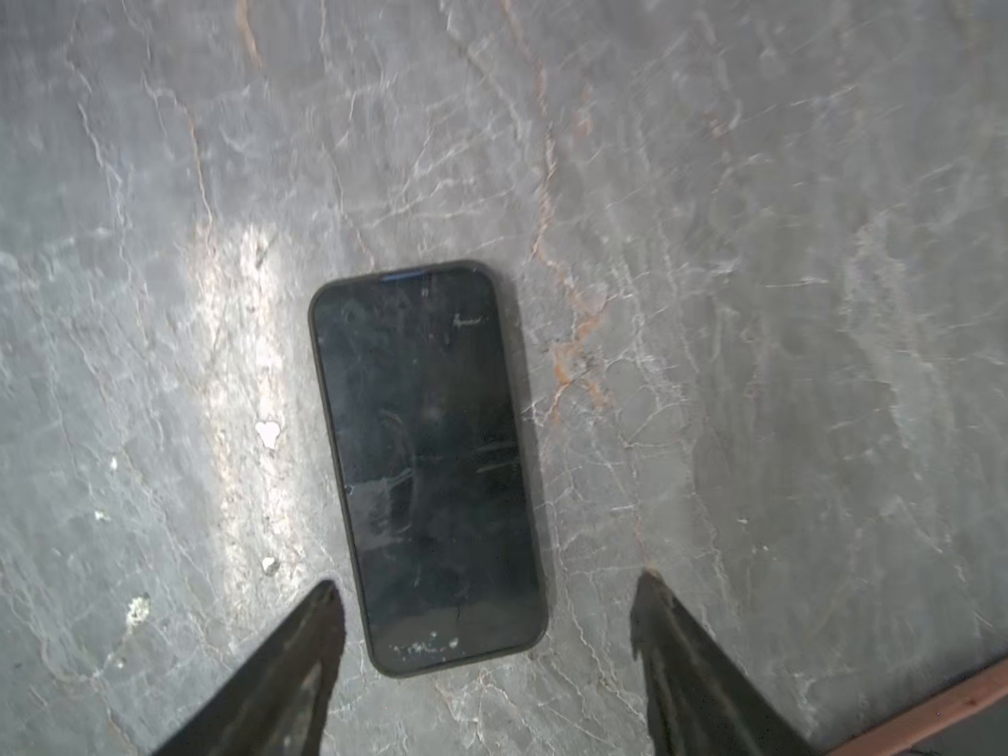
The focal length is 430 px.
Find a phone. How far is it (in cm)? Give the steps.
Pixel: (408, 329)
Edge pixels: (397, 271), (462, 662)
Apparent size = √((462 - 397)² + (662 - 271)²) = 396 px
Real size ≈ 15.2 cm
Depth = focal length × real size / apparent size = 430 × 15.2 / 396 = 16.5 cm
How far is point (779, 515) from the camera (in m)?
0.191
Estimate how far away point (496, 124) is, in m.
0.174
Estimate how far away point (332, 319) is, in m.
0.163
